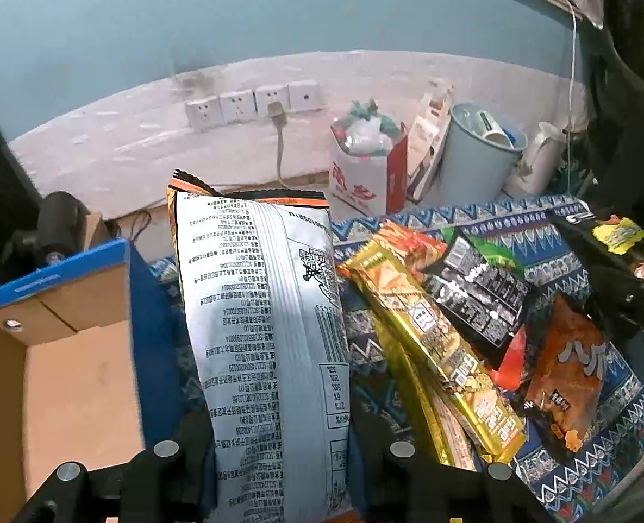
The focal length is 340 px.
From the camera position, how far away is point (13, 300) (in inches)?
8.71

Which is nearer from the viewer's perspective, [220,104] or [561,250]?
[561,250]

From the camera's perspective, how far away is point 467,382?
0.229 m

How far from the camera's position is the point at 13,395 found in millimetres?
227

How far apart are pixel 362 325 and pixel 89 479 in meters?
0.286

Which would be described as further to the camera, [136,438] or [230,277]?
[136,438]

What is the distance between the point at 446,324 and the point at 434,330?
0.013 metres

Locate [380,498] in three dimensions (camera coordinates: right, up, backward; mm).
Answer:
(15, -53, -62)

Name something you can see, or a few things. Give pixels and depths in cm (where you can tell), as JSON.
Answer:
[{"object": "silver snack bag", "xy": [268, 347], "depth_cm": 9.1}, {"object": "open cardboard box", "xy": [67, 385], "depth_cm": 26.0}, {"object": "patterned cloth", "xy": [572, 477]}, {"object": "pale bin", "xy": [480, 151], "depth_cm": 77.2}]

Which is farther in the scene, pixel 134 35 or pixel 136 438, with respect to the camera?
pixel 134 35

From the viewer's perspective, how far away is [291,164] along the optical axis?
0.933 meters

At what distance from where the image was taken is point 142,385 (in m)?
0.177

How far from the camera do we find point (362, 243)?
1.207ft

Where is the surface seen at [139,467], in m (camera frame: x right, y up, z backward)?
(-0.042, -0.048, -0.058)

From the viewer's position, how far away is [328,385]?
95 millimetres

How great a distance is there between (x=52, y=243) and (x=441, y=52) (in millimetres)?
1105

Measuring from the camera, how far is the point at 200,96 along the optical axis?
0.695m

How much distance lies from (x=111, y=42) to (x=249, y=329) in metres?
0.782
